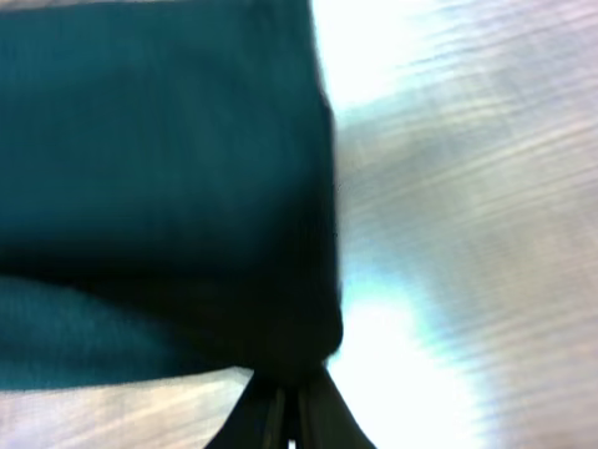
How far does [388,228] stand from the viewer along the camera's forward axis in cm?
20.4

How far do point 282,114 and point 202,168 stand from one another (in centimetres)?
4.9

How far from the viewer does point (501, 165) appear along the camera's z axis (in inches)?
7.47

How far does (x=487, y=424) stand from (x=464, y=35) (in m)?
0.205

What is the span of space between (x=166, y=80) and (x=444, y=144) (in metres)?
0.137

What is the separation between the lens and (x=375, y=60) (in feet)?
0.600

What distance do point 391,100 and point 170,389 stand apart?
0.208 m

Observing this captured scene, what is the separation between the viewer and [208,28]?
0.187m

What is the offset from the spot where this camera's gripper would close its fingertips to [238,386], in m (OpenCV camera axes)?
(-0.034, 0.061, 0.143)

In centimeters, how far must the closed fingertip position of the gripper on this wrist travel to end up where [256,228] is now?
12.1

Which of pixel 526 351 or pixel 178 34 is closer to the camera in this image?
pixel 178 34

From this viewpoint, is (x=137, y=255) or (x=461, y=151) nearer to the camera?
(x=461, y=151)

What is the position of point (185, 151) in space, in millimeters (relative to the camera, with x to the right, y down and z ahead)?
(-58, -37, 203)

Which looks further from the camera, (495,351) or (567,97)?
(495,351)

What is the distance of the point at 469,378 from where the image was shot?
0.728 ft

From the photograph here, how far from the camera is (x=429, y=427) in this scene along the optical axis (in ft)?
0.764

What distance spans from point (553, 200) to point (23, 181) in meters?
0.272

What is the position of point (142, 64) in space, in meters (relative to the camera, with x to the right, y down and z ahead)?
(-0.077, -0.079, 0.196)

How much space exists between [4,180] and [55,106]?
0.169 feet

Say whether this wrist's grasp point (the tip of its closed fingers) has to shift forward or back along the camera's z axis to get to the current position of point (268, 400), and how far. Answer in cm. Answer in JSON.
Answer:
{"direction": "back", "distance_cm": 2.8}

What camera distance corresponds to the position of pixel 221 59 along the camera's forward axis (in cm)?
19.1

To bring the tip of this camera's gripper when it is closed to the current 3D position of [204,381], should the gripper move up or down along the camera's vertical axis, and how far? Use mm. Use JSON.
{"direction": "down", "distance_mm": 59}

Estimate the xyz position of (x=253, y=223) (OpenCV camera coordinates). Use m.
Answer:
(-0.024, 0.000, 0.209)

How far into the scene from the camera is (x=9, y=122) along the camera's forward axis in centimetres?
21.1

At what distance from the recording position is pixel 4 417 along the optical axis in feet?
0.872
